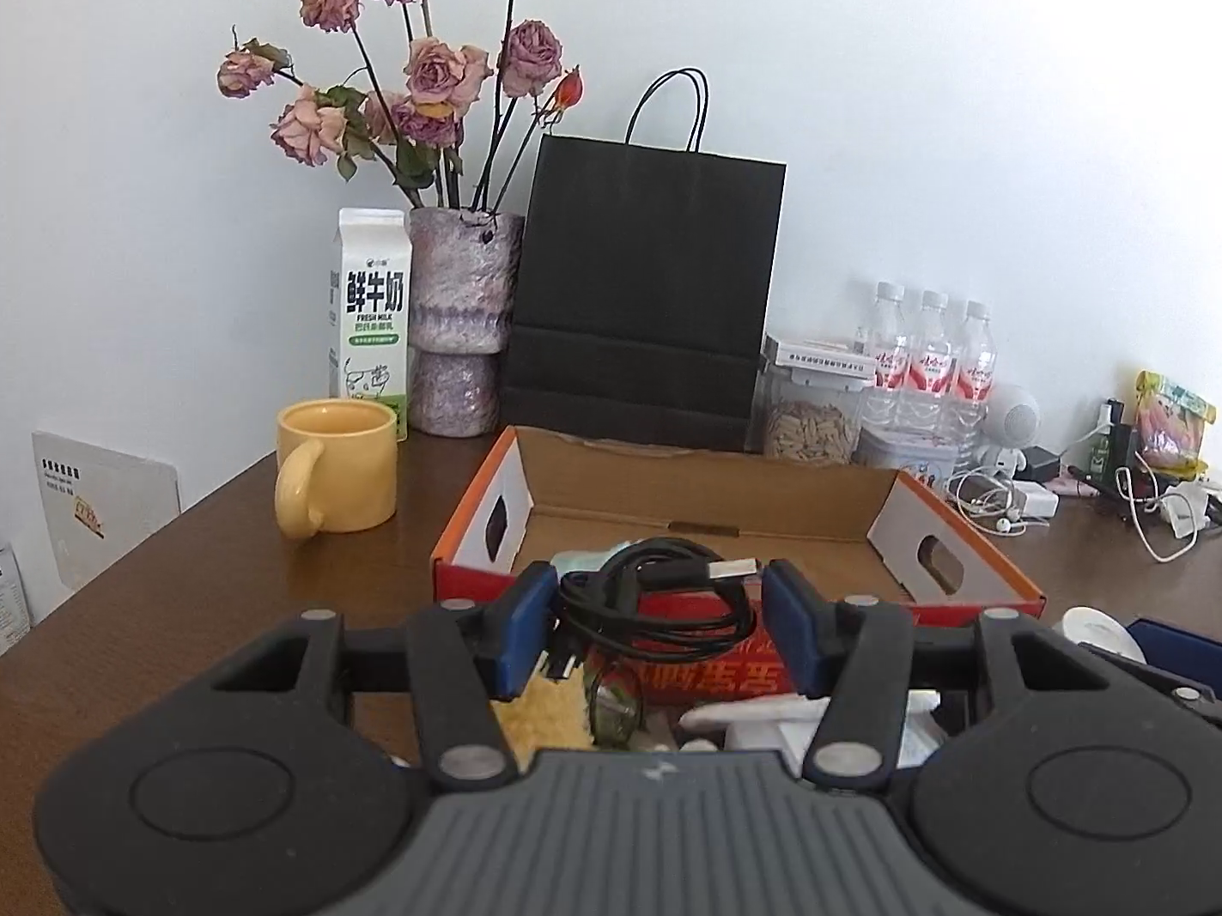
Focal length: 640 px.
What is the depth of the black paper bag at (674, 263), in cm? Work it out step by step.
Real span ≈ 24.8 cm
Opposite edges: (524, 241), (768, 277)
Span in the image = sqrt((768 - 524)^2 + (277 - 241)^2) = 247 px
Distance = focal length * real span / span in the image = 640 * 24.8 / 247 = 64.3 cm
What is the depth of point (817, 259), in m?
0.732
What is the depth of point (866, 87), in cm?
68.0
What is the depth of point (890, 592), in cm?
45.0
